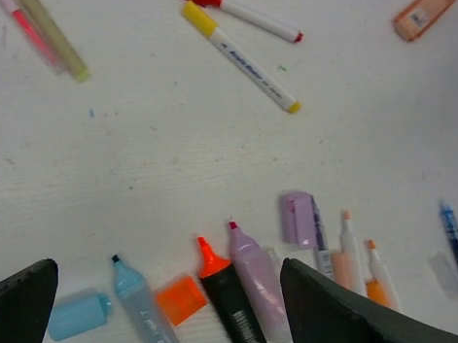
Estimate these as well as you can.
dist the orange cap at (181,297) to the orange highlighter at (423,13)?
From the orange cap at (181,297) to the orange highlighter at (423,13) it is 31.6 centimetres.
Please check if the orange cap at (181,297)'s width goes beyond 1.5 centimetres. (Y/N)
Y
